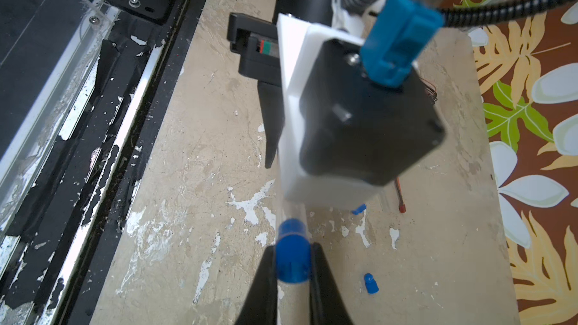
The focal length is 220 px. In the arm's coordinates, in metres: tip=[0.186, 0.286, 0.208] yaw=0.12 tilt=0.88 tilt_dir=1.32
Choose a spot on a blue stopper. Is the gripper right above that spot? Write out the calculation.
Blue stopper: at (293, 267)
Spot straight below the gripper: (291, 258)
Error right in the image ≈ -0.004 m
Error up in the image ≈ -0.001 m
Image right, in the arm's axes = (cos(yaw), sin(yaw)) = (cos(0.12), sin(0.12)) = (0.993, 0.120)
Image up, in the arm's axes = (-sin(yaw), cos(yaw)) = (-0.120, 0.993)
Move = error right · image right + error up · image up = -0.004 · (0.993, 0.120) + (-0.001) · (-0.120, 0.993) = (-0.004, -0.001) m
New position = tip + move = (0.186, 0.286) + (-0.004, -0.001) = (0.182, 0.285) m
Distance to move = √((-0.004)² + (-0.001)²) = 0.004 m
Lined up (within 0.02 m)? 0.004 < 0.02, so yes
